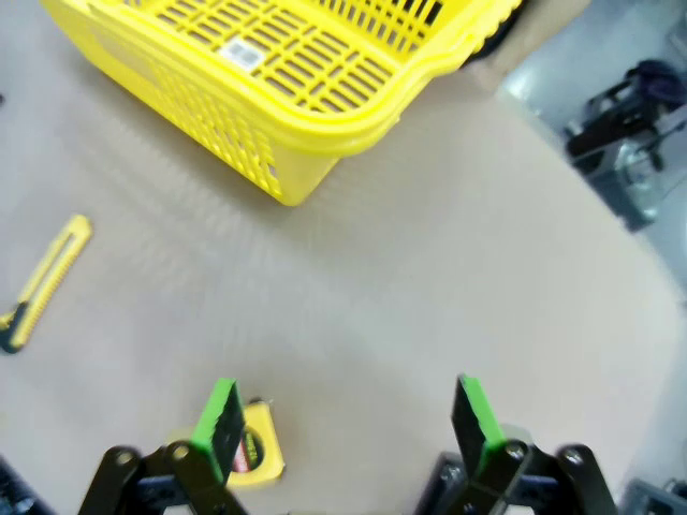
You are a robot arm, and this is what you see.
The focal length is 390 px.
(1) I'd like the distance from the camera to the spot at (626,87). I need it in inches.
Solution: About 58.7 in.
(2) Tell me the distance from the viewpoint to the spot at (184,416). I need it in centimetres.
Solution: Looks like 26.8 cm.
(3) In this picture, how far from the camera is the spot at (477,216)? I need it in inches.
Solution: Around 13.3 in.
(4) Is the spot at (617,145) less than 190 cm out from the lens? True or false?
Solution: True
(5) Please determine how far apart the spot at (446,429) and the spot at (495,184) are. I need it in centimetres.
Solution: Somewhere around 22.9 cm.
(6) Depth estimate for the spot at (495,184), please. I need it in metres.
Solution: 0.348 m or so.
